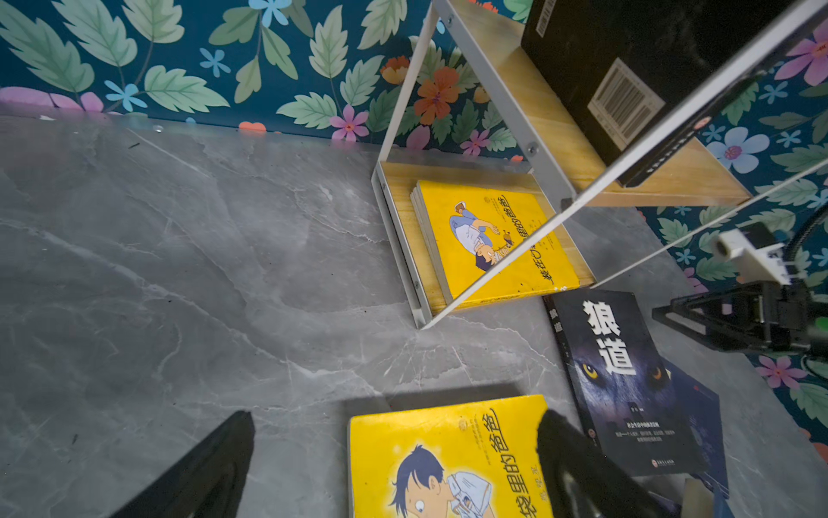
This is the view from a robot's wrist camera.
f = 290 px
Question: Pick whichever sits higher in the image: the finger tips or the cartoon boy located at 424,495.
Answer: the finger tips

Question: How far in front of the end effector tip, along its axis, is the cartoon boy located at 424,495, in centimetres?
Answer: 6.6 centimetres

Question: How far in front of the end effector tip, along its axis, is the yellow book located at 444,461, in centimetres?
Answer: 8.8 centimetres

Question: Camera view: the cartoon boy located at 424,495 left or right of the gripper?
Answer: right

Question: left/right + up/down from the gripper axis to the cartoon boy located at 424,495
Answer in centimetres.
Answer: right: 2.3 centimetres; down: 17.1 centimetres

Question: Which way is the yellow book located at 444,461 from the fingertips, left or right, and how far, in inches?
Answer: right: 1.7 inches

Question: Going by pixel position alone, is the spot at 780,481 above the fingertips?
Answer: no

